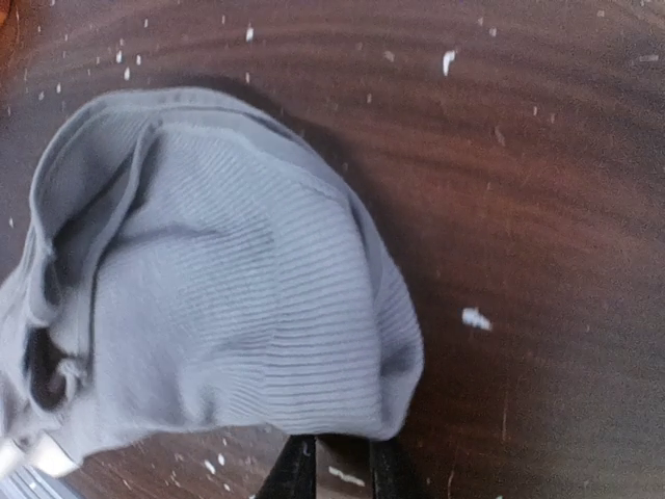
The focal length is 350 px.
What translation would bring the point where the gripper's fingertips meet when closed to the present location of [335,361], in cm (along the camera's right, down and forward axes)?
(-0.2, -2.7, -1.0)

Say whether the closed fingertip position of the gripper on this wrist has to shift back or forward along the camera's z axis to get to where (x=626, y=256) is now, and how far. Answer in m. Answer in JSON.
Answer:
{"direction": "back", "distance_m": 0.017}

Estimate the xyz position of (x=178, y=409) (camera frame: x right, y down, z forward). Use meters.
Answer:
(-0.054, 0.055, 0.104)

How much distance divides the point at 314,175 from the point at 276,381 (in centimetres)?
5.3

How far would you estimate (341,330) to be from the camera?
0.083 metres

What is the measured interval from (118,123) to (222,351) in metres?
0.086

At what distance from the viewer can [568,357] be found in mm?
80

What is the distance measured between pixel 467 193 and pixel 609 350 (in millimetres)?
62

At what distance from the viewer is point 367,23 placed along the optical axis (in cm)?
8.8

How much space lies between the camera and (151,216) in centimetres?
10.4

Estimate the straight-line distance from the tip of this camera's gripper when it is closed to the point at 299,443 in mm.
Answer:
18

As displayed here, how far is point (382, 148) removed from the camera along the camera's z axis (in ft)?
0.292

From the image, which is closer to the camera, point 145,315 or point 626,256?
point 626,256

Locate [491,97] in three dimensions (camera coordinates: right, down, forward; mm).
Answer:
(41, -39, 81)

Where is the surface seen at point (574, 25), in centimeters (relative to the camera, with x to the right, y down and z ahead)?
(6.9, -6.5, 7.3)

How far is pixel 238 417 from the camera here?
0.315 feet

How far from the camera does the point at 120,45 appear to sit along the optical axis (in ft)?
0.361

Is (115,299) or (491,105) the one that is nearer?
(491,105)

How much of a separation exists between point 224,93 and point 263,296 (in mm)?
63

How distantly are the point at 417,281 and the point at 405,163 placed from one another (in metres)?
0.030

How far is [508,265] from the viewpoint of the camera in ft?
0.273

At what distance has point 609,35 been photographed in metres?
0.070

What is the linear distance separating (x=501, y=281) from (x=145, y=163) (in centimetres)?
11.4

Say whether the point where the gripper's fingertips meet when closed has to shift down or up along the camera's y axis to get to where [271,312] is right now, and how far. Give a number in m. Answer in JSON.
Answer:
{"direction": "up", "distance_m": 0.037}

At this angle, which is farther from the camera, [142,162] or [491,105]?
[142,162]
